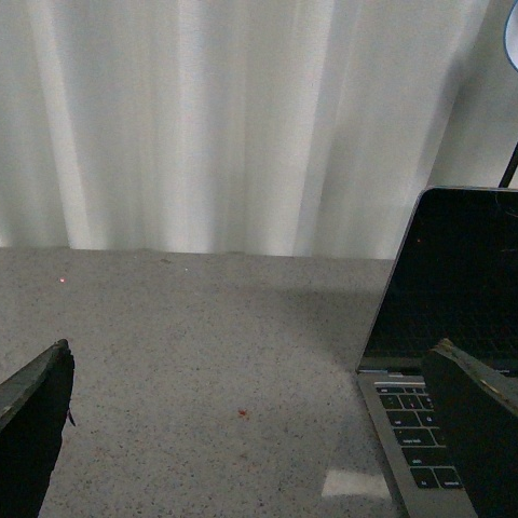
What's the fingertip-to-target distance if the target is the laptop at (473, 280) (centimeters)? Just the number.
32.8
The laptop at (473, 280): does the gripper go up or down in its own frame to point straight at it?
down
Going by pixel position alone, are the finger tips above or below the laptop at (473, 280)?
below
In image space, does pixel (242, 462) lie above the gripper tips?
no
